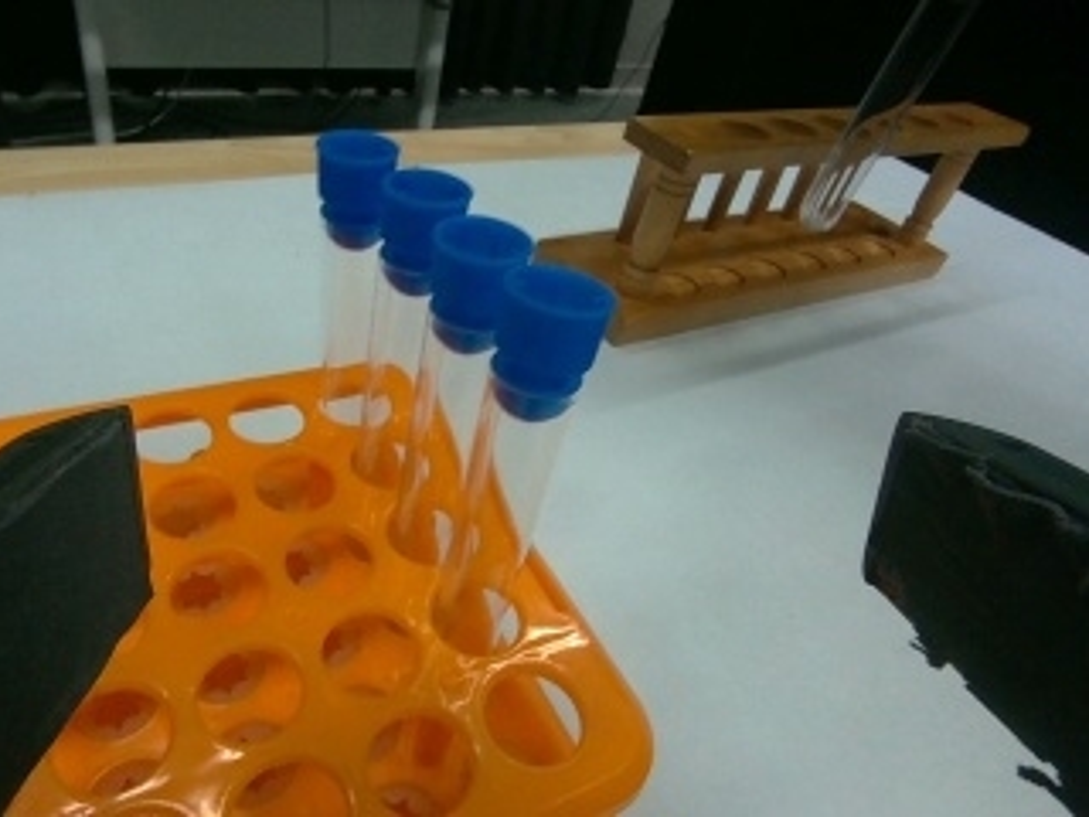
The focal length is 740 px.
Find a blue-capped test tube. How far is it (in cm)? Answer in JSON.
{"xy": [359, 158], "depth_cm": 14.1}
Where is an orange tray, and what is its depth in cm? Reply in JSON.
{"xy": [287, 702], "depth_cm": 13.2}
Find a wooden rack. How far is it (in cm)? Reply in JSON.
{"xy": [723, 263], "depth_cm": 35.8}
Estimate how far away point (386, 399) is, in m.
0.160
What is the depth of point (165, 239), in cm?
32.7
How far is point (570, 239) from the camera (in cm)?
35.2
